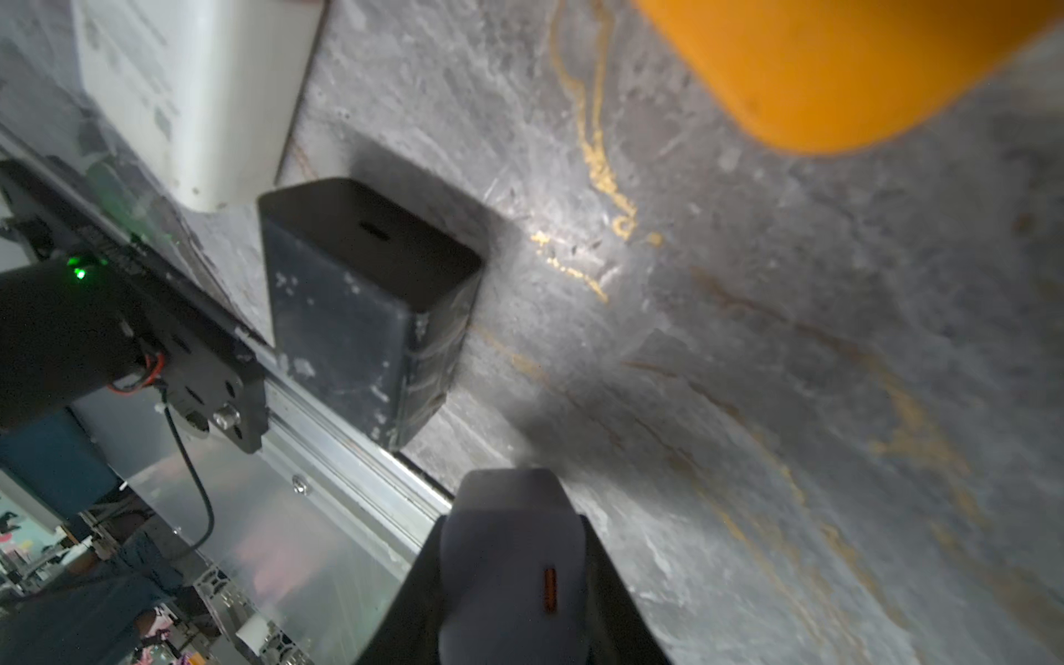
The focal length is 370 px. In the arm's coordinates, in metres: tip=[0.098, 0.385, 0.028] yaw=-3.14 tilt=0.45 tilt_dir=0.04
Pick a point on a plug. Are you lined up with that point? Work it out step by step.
Plug: at (344, 300)
Spot straight below the gripper: (554, 472)
Error right in the picture ≈ -0.040 m
Error up in the picture ≈ 0.056 m
Picture right, in the arm's axes = (cos(yaw), sin(yaw)) = (cos(-3.14), sin(-3.14)) = (-1.000, -0.002)
Picture up, in the arm's axes = (-sin(yaw), cos(yaw)) = (0.002, -1.000)
Move = error right × picture right + error up × picture up = -0.040 × (-1.000, -0.002) + 0.056 × (0.002, -1.000) = (0.040, -0.056) m
Target = tip + move = (0.098, 0.385) + (0.040, -0.056) = (0.138, 0.329) m
Distance to move = √(0.040² + (-0.056)²) = 0.069 m
Lined up (within 0.02 m)? 0.069 ≥ 0.02, so no
